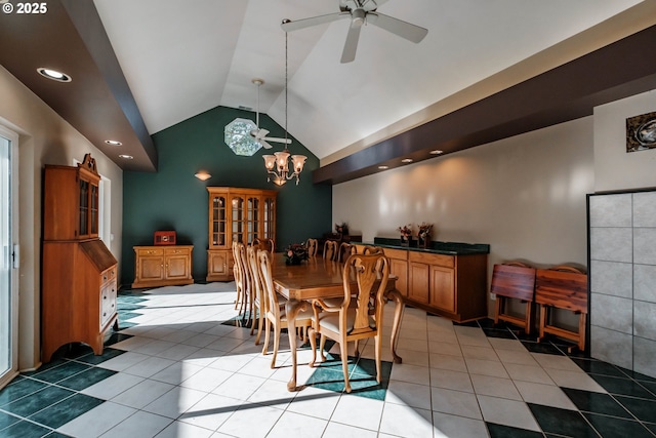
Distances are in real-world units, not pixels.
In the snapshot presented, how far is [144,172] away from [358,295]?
6181mm

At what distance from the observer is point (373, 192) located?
264 inches

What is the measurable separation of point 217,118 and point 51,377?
5925mm

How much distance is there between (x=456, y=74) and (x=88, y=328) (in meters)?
4.80

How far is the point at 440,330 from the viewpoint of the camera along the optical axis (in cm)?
378

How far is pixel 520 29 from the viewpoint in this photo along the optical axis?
2.94 m

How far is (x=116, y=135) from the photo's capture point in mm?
4062

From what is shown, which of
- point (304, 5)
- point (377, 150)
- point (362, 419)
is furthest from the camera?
point (377, 150)

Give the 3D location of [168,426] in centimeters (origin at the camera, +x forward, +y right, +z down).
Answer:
(197, -101, 131)

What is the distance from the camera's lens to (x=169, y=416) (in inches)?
81.4

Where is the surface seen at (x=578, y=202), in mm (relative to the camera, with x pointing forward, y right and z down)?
(3322, 2665, -174)

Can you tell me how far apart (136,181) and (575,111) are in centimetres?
745

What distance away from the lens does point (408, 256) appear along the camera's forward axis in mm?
4953

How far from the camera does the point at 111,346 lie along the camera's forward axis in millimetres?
3262

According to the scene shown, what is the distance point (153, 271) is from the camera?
6211 millimetres

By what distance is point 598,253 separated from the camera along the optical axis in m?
2.92

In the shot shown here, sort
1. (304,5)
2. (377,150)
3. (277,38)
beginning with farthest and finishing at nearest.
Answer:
(377,150)
(277,38)
(304,5)

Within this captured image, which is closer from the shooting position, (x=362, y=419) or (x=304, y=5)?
(x=362, y=419)

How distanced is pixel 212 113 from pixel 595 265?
730cm

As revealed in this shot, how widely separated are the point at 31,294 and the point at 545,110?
4.98 meters

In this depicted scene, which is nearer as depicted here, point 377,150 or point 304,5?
point 304,5

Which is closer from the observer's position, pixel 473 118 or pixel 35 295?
pixel 35 295

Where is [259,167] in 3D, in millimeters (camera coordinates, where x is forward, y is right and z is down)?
(7641, -1667, -1254)
